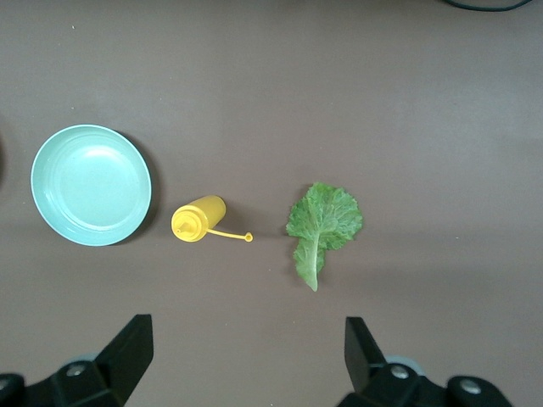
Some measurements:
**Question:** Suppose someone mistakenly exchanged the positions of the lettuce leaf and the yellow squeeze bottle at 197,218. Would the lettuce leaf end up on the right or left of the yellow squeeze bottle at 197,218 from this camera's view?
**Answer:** left

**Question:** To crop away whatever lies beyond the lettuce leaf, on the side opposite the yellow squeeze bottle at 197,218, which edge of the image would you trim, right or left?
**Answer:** right

